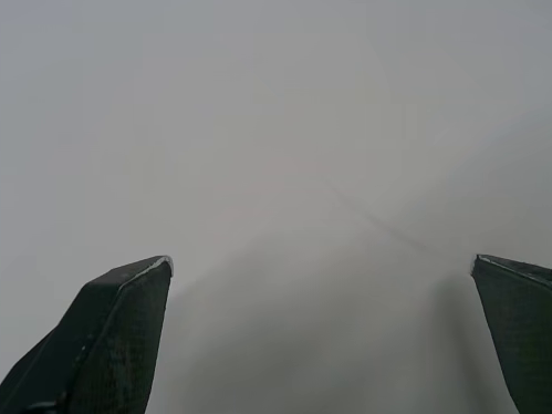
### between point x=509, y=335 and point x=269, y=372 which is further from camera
Point x=269, y=372

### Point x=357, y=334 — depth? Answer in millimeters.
117 millimeters

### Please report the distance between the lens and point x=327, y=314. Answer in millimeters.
122 millimeters

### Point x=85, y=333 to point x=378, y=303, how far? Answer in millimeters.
83 millimeters

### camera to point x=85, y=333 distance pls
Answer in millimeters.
62 millimeters

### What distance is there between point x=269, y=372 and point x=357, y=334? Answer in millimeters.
26 millimeters

